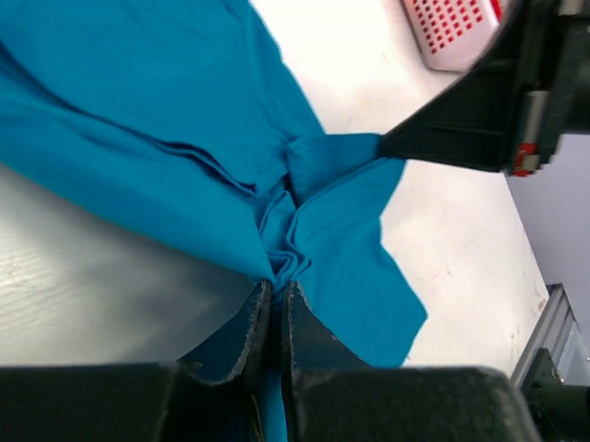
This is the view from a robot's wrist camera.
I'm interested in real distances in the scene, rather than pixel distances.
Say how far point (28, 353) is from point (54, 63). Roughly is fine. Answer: 14 cm
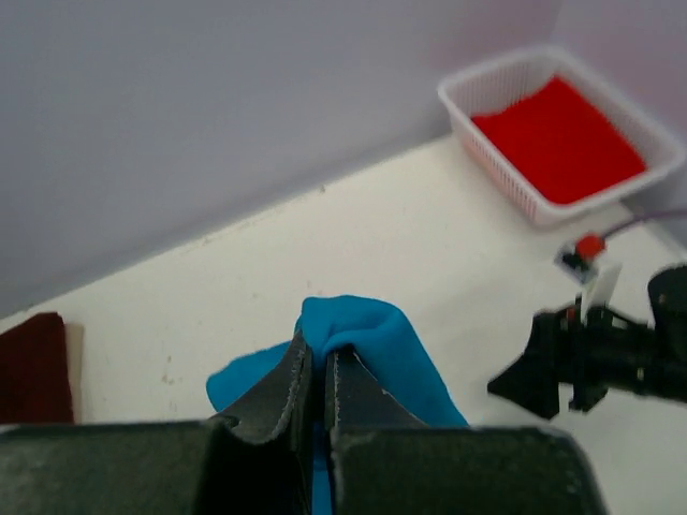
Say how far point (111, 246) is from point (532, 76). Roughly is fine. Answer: 85 cm
